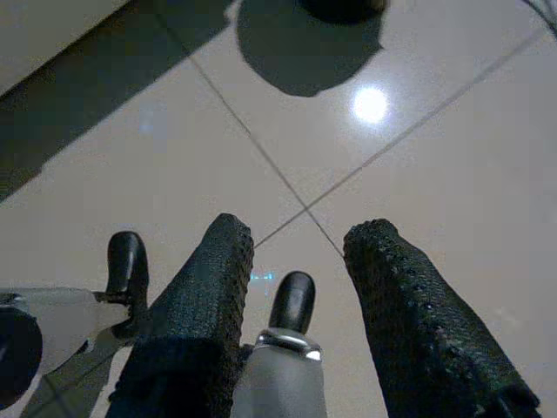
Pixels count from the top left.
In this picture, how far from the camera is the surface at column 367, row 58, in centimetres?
About 68.5 cm.
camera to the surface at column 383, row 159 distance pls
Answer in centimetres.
About 67.2 cm.
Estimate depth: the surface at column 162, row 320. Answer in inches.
About 2.4 in.
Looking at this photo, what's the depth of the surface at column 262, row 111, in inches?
About 27.0 in.
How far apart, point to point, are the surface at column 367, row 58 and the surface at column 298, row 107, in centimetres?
About 16.7 cm.
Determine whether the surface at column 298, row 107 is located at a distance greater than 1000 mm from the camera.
No.
